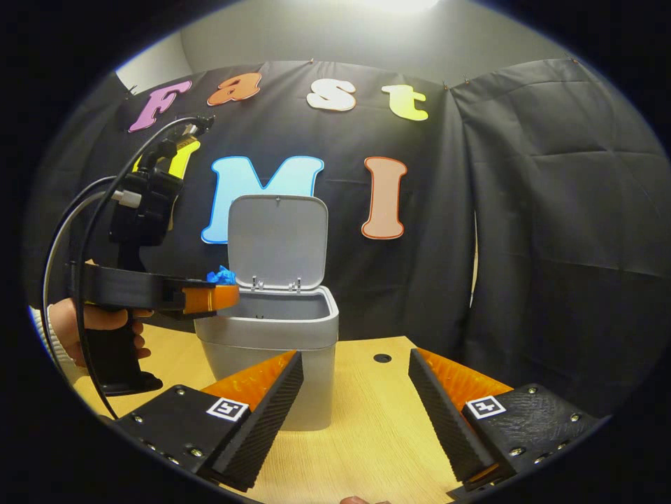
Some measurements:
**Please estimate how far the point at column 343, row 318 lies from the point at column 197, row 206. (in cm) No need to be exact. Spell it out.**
sixty-two centimetres

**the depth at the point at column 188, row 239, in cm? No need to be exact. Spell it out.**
fifty-six centimetres

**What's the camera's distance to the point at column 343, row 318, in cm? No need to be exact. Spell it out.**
seventy centimetres

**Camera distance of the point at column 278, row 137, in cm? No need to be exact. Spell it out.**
sixty centimetres

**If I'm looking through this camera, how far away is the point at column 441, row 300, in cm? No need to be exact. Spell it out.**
seventy centimetres

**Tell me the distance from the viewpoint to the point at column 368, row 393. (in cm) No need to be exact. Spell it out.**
forty centimetres

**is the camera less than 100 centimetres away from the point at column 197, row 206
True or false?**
true

